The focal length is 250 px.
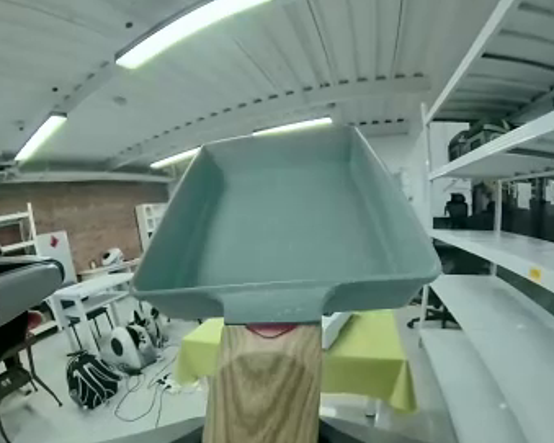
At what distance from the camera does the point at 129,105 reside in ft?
9.82

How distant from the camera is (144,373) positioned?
5.637 ft

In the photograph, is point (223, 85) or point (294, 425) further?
point (223, 85)

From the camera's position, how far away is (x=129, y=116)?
3285mm

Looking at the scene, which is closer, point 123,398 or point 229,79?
point 123,398

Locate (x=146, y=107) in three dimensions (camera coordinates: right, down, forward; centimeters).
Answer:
(-170.6, -162.7, 315.9)

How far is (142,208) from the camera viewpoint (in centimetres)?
544.0

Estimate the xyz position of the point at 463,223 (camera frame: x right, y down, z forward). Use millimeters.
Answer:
(3282, -148, 3935)

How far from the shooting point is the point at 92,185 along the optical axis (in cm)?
456.6

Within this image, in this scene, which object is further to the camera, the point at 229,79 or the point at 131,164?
the point at 131,164

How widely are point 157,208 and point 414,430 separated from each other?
20.790 feet

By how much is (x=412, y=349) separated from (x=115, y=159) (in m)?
5.87

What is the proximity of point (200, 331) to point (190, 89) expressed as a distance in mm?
3082

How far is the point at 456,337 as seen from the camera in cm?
164.4

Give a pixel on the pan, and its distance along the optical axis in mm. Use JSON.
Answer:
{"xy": [288, 229], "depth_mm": 168}

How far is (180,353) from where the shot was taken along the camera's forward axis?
2.710ft

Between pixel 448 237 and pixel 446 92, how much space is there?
33.18 inches

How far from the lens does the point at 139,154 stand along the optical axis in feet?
14.77
